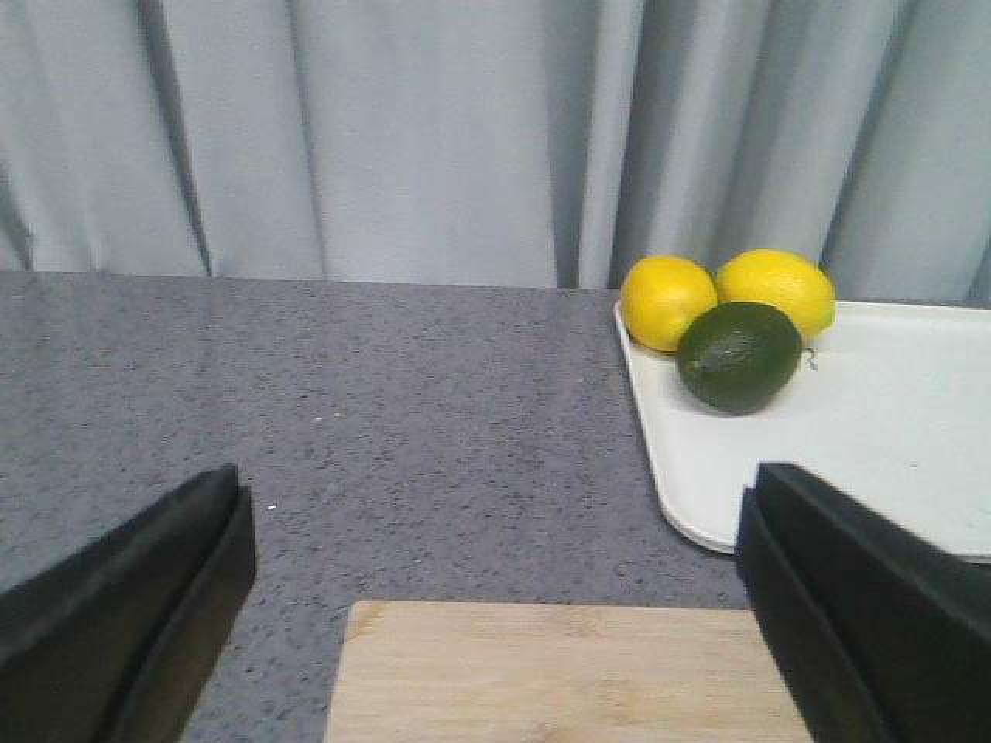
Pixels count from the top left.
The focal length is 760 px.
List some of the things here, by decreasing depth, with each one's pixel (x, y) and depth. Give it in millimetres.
1. white curtain: [517, 143]; 560 mm
2. yellow lemon: [792, 284]; 523 mm
3. yellow lemon: [661, 296]; 517 mm
4. white tray: [891, 409]; 499 mm
5. green avocado: [736, 356]; 453 mm
6. wooden cutting board: [409, 672]; 301 mm

